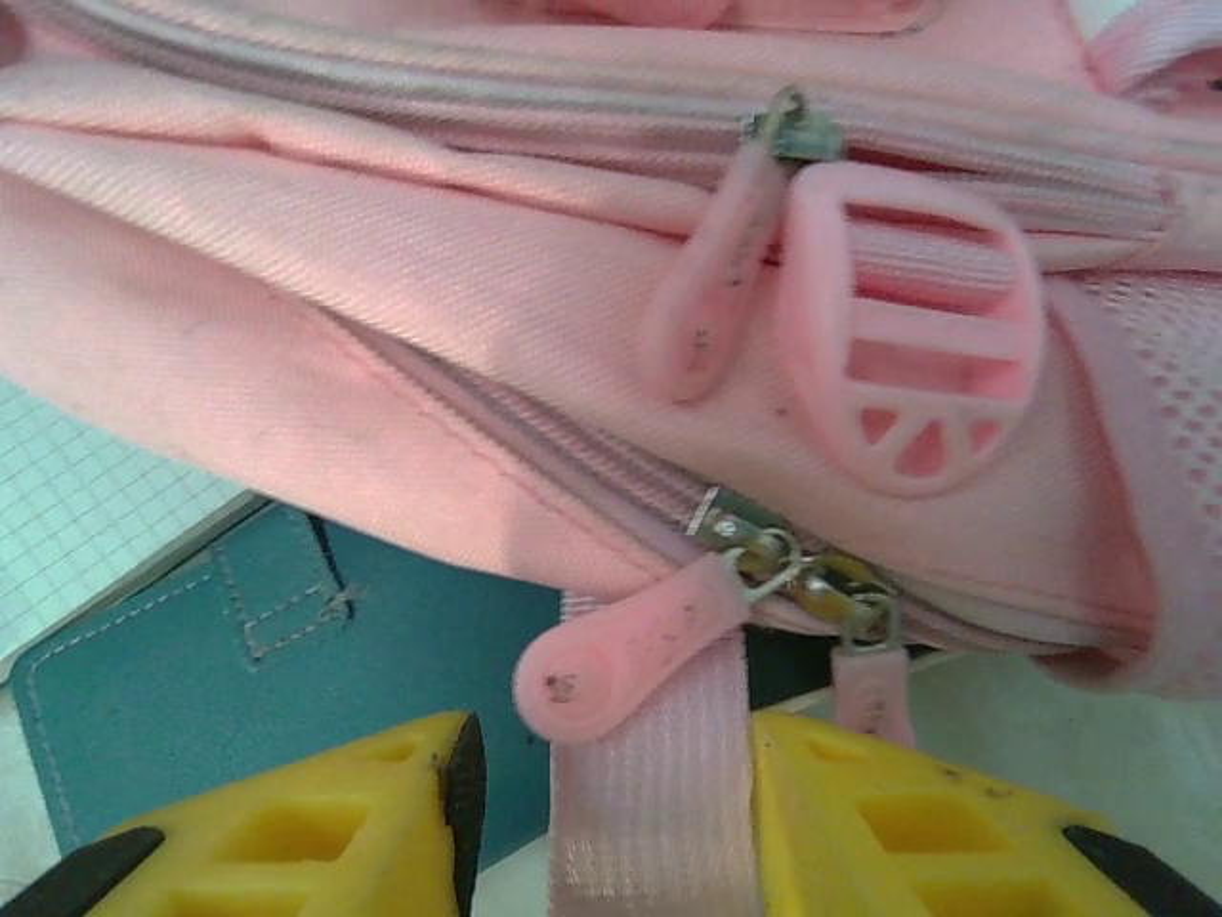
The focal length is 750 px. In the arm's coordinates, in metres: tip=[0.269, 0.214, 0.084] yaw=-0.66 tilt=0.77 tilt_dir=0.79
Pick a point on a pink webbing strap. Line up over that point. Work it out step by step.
Pink webbing strap: pixel (652, 765)
Where the gripper would land: (616, 750)
Gap right in the picture ≈ 0.003 m
Gap up in the picture ≈ -0.001 m
Picture right, in the arm's axes = (cos(yaw), sin(yaw)) = (cos(-0.66), sin(-0.66)) = (0.790, -0.613)
Picture up, in the arm's axes = (-sin(yaw), cos(yaw)) = (0.613, 0.790)
Move = gap right × picture right + gap up × picture up = 0.003 × (0.790, -0.613) + (-0.001) × (0.613, 0.790) = (0.002, -0.003) m
New position = tip + move = (0.269, 0.214) + (0.002, -0.003) = (0.271, 0.211) m
Distance to move = √(0.002² + (-0.003)²) = 0.004 m
Lined up before the move (within 0.02 m)? 0.004 < 0.02, so yes
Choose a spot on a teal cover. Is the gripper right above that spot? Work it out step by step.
Teal cover: pixel (287, 633)
Where the gripper would land: (616, 750)
Gap right in the picture ≈ -0.058 m
Gap up in the picture ≈ 0.019 m
Picture right, in the arm's axes = (cos(yaw), sin(yaw)) = (cos(-0.66), sin(-0.66)) = (0.790, -0.613)
Picture up, in the arm's axes = (-sin(yaw), cos(yaw)) = (0.613, 0.790)
Move = gap right × picture right + gap up × picture up = -0.058 × (0.790, -0.613) + 0.019 × (0.613, 0.790) = (-0.034, 0.051) m
New position = tip + move = (0.269, 0.214) + (-0.034, 0.051) = (0.235, 0.265) m
Distance to move = √((-0.034)² + 0.051²) = 0.061 m
Lined up (within 0.02 m)? 0.061 ≥ 0.02, so no
